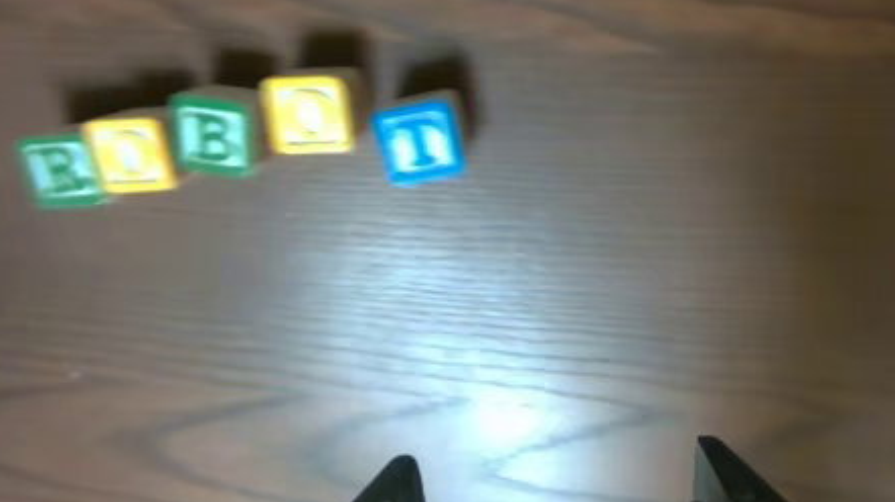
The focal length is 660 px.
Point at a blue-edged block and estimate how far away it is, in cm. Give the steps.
Position in the image: (416, 126)
Opposite edges: (412, 98), (428, 181)
Size in the image = sqrt((428 - 412)^2 + (181 - 98)^2) = 85 px
True size ≈ 3.3 cm
Distance from the camera = focal length * true size / size in the image = 660 * 3.3 / 85 = 25.6 cm
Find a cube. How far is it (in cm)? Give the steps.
Position in the image: (55, 156)
Opposite edges: (48, 136), (73, 207)
Size in the image = sqrt((73 - 48)^2 + (207 - 136)^2) = 75 px
True size ≈ 3.0 cm
Distance from the camera = focal length * true size / size in the image = 660 * 3.0 / 75 = 26.4 cm
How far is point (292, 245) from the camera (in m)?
0.313
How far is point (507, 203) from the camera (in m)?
0.303
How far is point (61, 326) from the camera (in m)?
0.332
